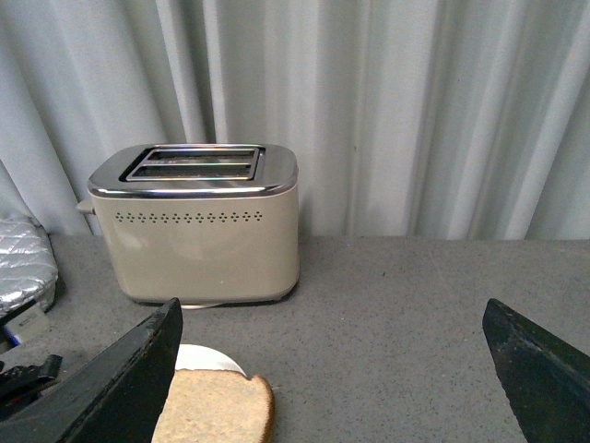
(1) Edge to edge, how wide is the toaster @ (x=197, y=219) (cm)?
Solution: About 23.5 cm.
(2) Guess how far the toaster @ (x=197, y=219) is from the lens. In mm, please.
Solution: About 418 mm.
